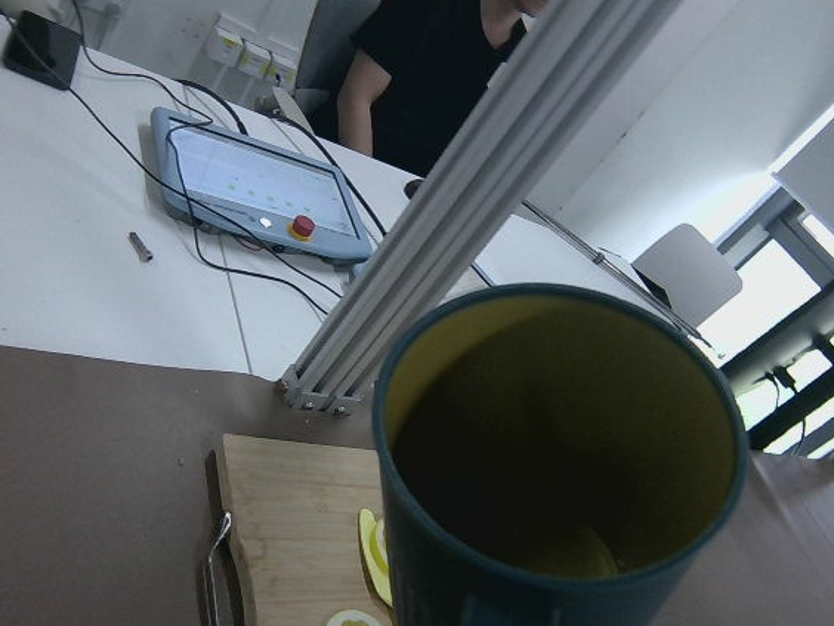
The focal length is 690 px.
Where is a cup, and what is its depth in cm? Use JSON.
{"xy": [562, 447], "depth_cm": 19.3}
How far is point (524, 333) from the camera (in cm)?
17.4
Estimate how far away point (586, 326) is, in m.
0.170
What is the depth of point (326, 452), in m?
0.555
